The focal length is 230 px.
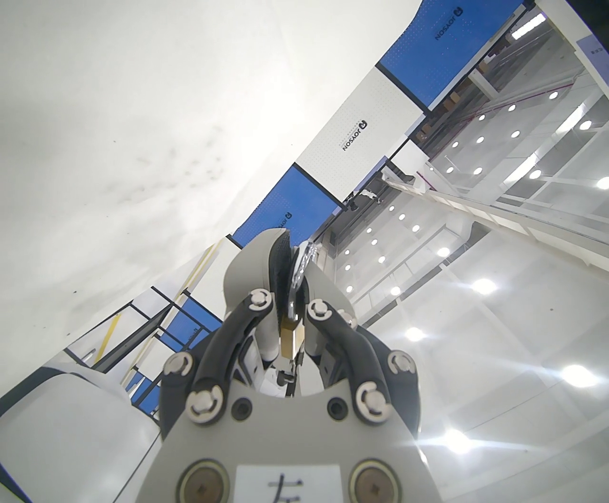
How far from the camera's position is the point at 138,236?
18.7 centimetres

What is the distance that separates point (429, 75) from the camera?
225.6cm

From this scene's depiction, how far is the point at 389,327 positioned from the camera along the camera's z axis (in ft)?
26.513

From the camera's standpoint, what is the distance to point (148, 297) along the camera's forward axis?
2614 millimetres

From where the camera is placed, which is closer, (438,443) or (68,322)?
(68,322)

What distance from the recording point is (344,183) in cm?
286.8

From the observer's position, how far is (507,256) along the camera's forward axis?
6.618 m

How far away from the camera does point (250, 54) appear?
0.422 feet

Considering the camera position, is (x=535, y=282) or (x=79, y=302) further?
(x=535, y=282)

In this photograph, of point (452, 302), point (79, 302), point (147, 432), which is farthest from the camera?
point (452, 302)

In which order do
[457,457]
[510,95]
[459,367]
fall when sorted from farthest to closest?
[510,95] > [459,367] > [457,457]

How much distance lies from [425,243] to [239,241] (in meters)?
7.916

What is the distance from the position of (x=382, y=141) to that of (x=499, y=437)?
6.813 metres

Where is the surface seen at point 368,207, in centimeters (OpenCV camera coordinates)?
(354.4, -212.8, 1102.9)

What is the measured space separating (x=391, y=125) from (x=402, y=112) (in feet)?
0.528

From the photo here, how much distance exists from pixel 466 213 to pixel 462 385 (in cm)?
589.5

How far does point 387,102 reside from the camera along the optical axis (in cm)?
244.1

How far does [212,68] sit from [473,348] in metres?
8.277

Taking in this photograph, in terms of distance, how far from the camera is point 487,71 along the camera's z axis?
9262mm

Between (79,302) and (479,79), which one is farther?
(479,79)

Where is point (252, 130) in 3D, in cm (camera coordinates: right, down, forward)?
(-4.1, -11.4, 21.2)

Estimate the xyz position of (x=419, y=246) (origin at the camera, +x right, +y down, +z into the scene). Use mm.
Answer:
(4807, -168, 8777)

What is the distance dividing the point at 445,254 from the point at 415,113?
733.3 centimetres
